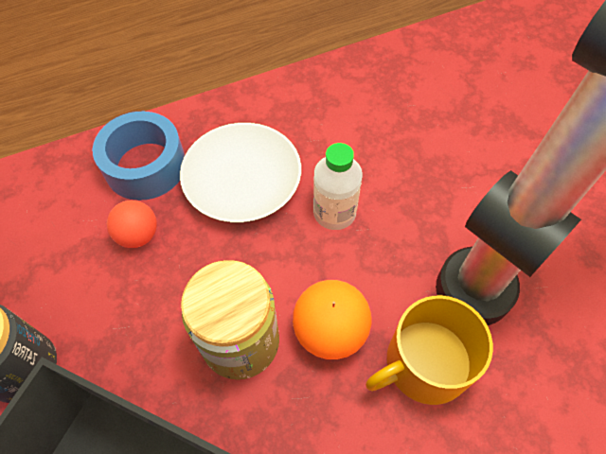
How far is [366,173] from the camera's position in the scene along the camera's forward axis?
0.700 metres

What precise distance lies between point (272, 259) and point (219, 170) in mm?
148

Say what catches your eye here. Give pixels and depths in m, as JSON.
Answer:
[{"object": "bottle", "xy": [336, 187], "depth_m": 0.583}, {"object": "mug", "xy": [436, 351], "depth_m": 0.579}]

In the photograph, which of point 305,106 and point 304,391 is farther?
point 305,106

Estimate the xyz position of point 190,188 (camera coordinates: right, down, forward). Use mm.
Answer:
(-141, -48, 664)

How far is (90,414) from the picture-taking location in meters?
0.550

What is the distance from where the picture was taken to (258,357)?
518 millimetres

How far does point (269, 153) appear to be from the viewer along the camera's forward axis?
705mm

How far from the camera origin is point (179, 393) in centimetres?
56.3

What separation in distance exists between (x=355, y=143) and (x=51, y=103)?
4.308ft

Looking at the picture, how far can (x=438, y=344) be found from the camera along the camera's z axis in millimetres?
582

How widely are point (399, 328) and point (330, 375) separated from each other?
0.103 metres

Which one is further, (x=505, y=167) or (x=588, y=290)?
(x=505, y=167)

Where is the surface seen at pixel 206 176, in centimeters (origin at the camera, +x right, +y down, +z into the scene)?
(-12.5, -6.6, 69.1)

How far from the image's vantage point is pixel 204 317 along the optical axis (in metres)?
0.470

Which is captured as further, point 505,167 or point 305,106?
point 305,106

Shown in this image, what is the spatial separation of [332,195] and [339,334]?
0.514ft

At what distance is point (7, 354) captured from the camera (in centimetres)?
48.5
